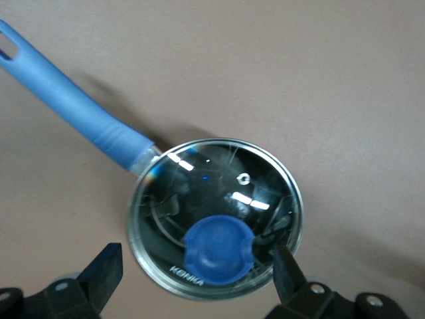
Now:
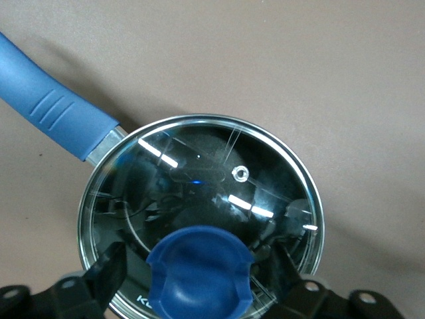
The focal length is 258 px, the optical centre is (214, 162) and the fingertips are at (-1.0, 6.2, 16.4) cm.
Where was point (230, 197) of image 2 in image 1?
[236, 195]
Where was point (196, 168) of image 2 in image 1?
[213, 175]
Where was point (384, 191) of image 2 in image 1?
[355, 186]
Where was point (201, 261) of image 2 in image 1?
[219, 238]
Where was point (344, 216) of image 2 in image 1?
[323, 207]
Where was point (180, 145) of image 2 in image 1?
[199, 158]
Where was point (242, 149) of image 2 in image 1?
[245, 160]
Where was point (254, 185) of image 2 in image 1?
[253, 185]
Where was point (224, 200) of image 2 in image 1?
[233, 197]
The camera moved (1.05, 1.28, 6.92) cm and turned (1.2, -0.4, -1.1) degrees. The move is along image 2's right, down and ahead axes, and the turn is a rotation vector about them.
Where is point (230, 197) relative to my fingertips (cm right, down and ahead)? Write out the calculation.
Match in image 1: (236, 195)
Lens distortion: small
Without the rotation = (236, 195) rotated by (-1.2, 0.4, 1.1) degrees = (237, 201)
Parallax in x = 237 − 230 = 7 px, too small to triangulate
Depth ≈ 19.6 cm
Right of the camera = (x − centre x) × depth / focal length = (230 − 214) × 19.6 / 258 = 1.2 cm
Down from the camera = (y − centre y) × depth / focal length = (197 − 162) × 19.6 / 258 = 2.7 cm
Offset = (right, down, depth) − fingertips = (1.2, 2.7, 19.6) − (-1.0, 6.2, 16.4) = (2.2, -3.5, 3.2) cm
If I closed now, would that point be between the fingertips? no
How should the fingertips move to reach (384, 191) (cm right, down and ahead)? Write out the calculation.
Match in image 1: (355, 186)
Lens distortion: small
Without the rotation = (355, 186) rotated by (-1.2, 0.4, 1.1) degrees = (357, 194)
Parallax in x = 357 − 384 = -27 px
Pixels from centre = 357 − 214 = 143 px
Depth = (focal length × move right − pixels from centre × move ahead) / parallax = (258 × 1.05 − 143 × 6.92) / (-27) = (270.9 − 989.56) / (-27) = -718.66 / (-27) = 26.6 cm
Right of the camera ≈ 17.7 cm
Down from the camera ≈ 3.1 cm
Offset = (right, down, depth) − fingertips = (17.7, 3.1, 26.6) − (-1.0, 6.2, 16.4) = (18.7, -3.1, 10.2) cm
If I closed now, would that point be between the fingertips? no
